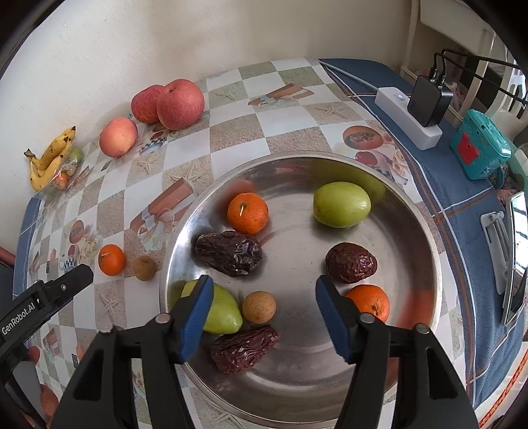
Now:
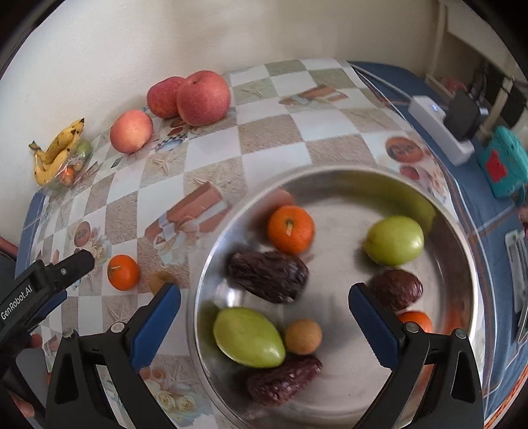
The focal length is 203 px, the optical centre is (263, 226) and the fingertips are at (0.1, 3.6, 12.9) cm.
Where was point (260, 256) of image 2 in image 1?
[219, 235]
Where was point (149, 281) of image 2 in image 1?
[133, 266]
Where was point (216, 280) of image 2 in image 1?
[185, 259]
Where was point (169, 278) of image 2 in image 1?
[149, 262]
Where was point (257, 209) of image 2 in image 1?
[219, 197]
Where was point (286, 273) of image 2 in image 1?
[239, 248]
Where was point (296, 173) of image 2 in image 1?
[252, 164]
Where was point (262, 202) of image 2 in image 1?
[222, 190]
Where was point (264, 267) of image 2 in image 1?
[221, 244]
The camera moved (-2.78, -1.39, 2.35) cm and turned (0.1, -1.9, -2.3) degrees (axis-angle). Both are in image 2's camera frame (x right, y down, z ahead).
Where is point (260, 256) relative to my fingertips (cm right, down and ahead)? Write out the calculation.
Same point in image 1: (219, 235)
Lens distortion: small
Corrected for the turn = (219, 235) rotated by (-0.1, 1.9, 2.3) degrees = (226, 234)
Disparity in x = 226 − 260 = -34 px
Pixels from centre = 226 − 263 = -37 px
Depth = (focal length × move right − pixels from centre × move ahead) / disparity = (203 × (-2.78) − (-37) × 2.35) / (-34) = (-564.34 − (-86.95)) / (-34) = -477.39 / (-34) = 14.0 cm
Right of the camera = (x − centre x) × depth / focal length = (260 − 263) × 14.0 / 203 = -0.2 cm
Down from the camera = (y − centre y) × depth / focal length = (256 − 226) × 14.0 / 203 = 2.1 cm
From the fingertips = (right, down, depth) − fingertips = (-0.2, 2.1, 14.0) − (0.1, 3.6, 12.9) = (-0.3, -1.5, 1.1) cm
Would the fingertips close on that exact spot? maybe
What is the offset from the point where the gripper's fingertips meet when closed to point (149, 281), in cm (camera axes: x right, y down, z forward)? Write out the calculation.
Same point in image 1: (133, 266)
Lens distortion: too large to triangulate
Depth by eye ≈ 14.8 cm
Right of the camera ≈ -9.6 cm
Down from the camera ≈ 4.6 cm
From the fingertips = (right, down, depth) − fingertips = (-9.6, 4.6, 14.8) − (0.1, 3.6, 12.9) = (-9.7, 1.0, 1.9) cm
Would the fingertips close on that exact spot? no
